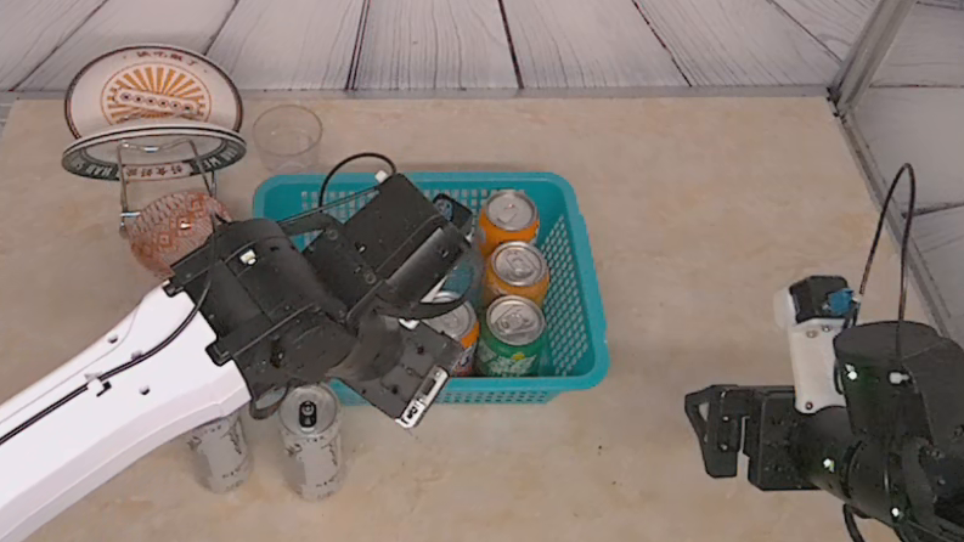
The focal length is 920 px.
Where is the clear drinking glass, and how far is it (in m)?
(288, 135), 1.135 m
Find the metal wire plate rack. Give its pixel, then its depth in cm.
(197, 171), 107.3 cm
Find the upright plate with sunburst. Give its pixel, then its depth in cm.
(134, 84), 103.1 cm
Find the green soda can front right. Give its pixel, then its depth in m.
(514, 332), 0.875 m
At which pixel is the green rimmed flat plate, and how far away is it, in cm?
(150, 151), 99.7 cm
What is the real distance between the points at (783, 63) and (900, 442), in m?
0.812
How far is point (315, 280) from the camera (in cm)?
48.0
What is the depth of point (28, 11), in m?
1.166
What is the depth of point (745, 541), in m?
0.857
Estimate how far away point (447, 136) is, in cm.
119.9
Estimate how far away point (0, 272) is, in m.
1.062
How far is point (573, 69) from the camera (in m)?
1.243
